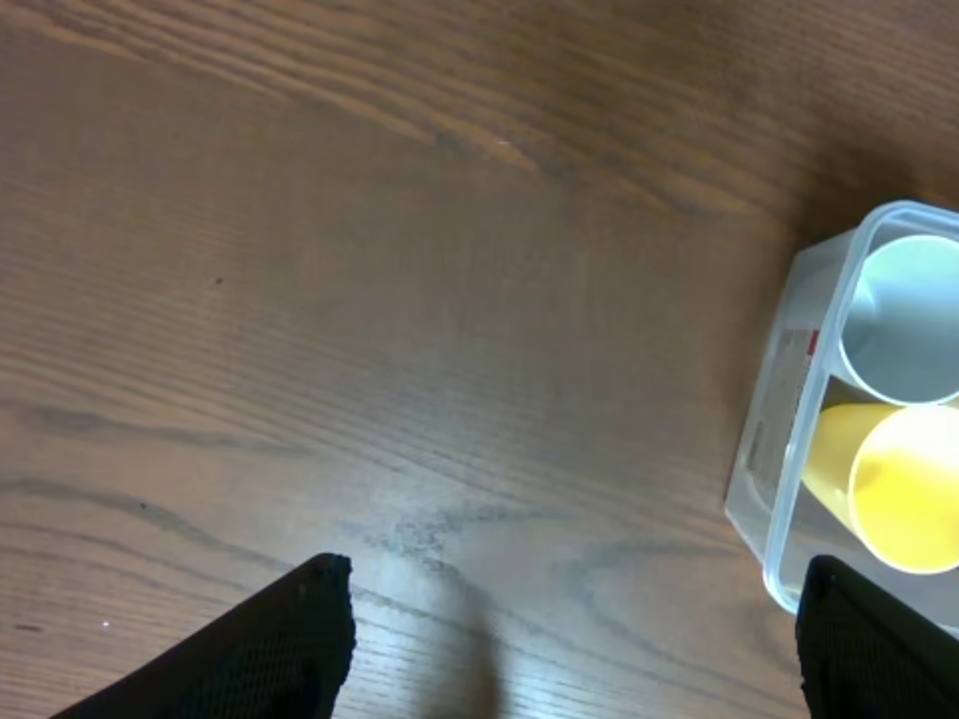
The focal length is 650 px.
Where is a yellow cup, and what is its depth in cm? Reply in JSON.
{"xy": [906, 466], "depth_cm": 32.3}
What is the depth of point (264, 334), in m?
0.351
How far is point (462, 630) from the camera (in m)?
0.371
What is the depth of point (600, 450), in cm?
36.9
